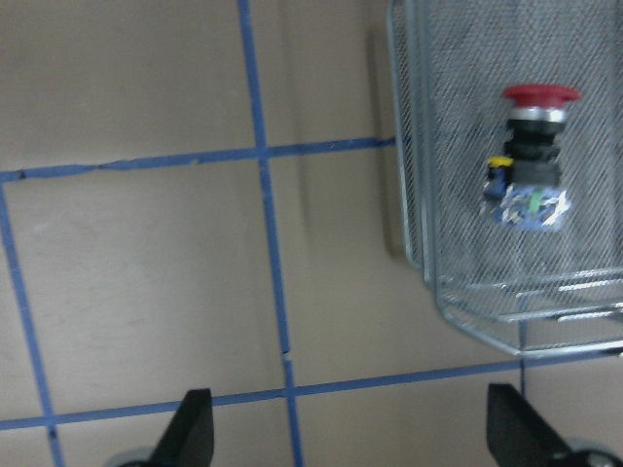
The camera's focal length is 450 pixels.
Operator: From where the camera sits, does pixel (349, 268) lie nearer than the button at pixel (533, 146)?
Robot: nope
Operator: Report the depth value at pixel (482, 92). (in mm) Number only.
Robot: 384
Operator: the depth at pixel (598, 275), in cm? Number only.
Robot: 42.2
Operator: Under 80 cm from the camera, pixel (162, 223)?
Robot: yep
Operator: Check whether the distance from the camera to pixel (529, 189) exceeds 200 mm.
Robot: yep
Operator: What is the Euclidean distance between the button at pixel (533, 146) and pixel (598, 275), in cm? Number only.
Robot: 15.4
